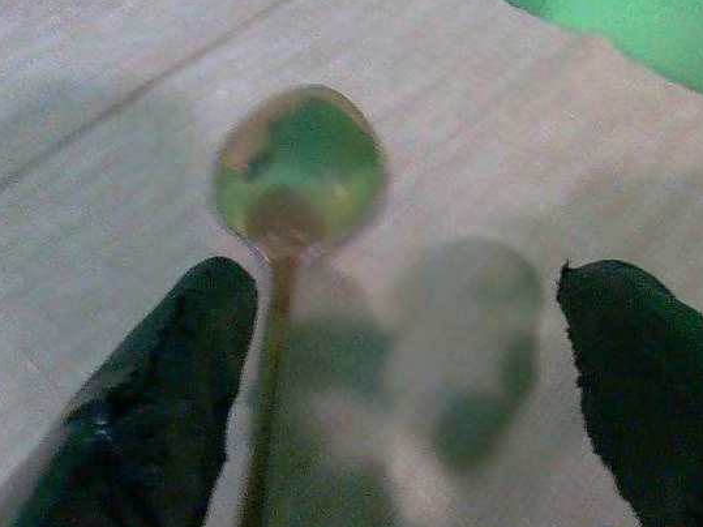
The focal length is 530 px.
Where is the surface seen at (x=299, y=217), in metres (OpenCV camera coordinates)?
(-0.012, -0.011, 0.127)

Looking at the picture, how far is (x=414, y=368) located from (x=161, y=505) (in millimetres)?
58

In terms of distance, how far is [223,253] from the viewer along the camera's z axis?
0.409ft

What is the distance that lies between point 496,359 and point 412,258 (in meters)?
0.03

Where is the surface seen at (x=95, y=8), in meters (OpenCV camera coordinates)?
(-0.084, -0.084, 0.173)

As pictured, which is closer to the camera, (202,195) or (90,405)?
(90,405)

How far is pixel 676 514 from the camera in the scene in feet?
0.22

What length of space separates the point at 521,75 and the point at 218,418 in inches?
4.99

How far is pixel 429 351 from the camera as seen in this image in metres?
0.11

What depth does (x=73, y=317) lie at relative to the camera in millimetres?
119

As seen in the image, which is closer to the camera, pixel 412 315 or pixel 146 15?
pixel 412 315

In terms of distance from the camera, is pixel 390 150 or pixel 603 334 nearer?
pixel 603 334

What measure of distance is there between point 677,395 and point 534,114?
98mm

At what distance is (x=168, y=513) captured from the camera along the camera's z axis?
2.64 inches

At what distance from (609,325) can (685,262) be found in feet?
0.17

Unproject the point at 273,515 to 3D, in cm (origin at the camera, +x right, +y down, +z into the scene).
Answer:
(-1.4, 4.5, 9.7)

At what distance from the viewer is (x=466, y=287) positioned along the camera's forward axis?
0.392 ft

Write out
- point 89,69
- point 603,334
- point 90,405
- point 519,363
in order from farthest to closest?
point 89,69
point 519,363
point 603,334
point 90,405

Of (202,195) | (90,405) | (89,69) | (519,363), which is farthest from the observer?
(89,69)

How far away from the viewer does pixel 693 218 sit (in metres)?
0.13

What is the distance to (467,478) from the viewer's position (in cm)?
10.0

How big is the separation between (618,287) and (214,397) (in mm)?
65

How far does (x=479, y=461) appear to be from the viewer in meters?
0.10
